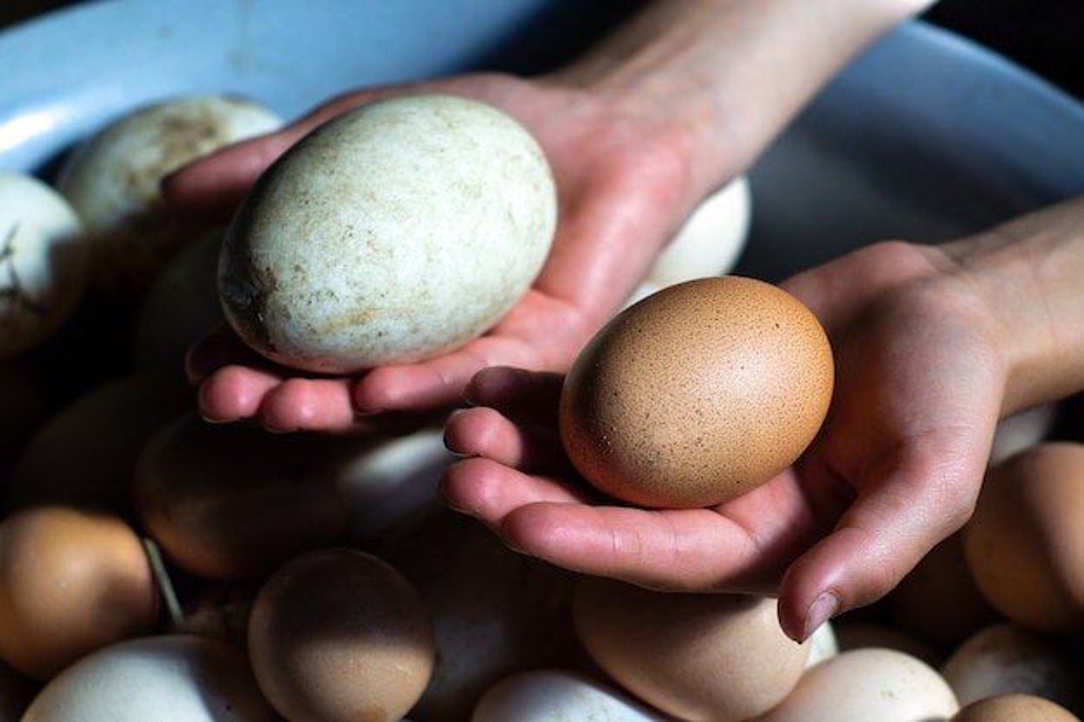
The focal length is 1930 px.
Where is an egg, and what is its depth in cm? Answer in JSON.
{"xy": [388, 234], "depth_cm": 41.8}
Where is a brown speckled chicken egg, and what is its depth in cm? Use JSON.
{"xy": [698, 393], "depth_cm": 38.3}
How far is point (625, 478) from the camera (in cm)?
38.8
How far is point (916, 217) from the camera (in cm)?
56.2
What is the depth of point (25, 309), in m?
0.52
